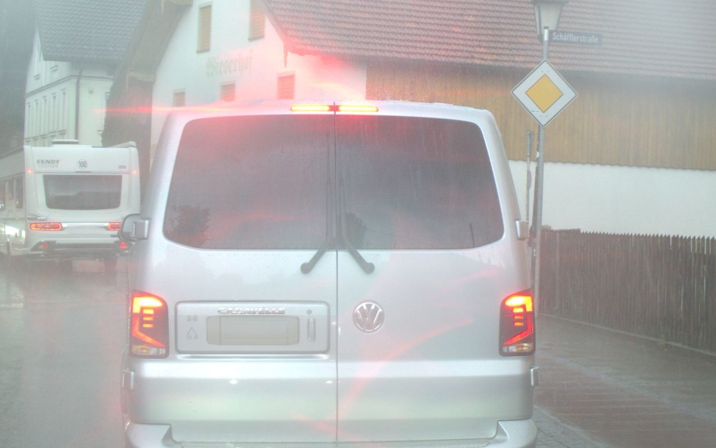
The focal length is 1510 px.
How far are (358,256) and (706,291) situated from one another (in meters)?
8.03

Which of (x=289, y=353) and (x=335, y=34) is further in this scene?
(x=335, y=34)

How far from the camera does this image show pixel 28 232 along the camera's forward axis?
29.4 meters

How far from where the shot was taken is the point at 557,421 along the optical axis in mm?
6307

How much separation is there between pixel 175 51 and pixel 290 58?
8.51 m

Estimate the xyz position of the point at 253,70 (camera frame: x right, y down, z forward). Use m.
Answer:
(-2.74, -3.98, 39.56)

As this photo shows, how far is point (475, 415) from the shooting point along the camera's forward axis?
20.8 feet

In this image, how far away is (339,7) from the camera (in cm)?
3609

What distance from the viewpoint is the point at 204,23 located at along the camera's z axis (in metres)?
43.1

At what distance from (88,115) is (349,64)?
2687 cm

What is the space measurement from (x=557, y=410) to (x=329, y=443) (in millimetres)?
961

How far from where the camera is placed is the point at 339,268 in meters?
6.31

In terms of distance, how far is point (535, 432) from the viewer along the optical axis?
6.28 metres

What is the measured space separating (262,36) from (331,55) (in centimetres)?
448

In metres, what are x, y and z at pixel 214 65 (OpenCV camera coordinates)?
(-4.02, -4.38, 42.23)

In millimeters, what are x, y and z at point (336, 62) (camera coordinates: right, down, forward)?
(-484, -3682, 34808)

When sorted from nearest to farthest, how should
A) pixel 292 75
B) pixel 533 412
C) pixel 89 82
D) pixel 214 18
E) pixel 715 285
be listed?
pixel 533 412 < pixel 715 285 < pixel 292 75 < pixel 214 18 < pixel 89 82

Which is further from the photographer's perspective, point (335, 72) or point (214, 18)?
point (214, 18)

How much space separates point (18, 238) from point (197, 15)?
12.6 metres

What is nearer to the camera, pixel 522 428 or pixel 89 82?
pixel 522 428

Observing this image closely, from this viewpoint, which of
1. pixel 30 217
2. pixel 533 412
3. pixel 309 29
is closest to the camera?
pixel 533 412

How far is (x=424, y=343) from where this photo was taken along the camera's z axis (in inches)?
250

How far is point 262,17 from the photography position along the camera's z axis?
39076 mm
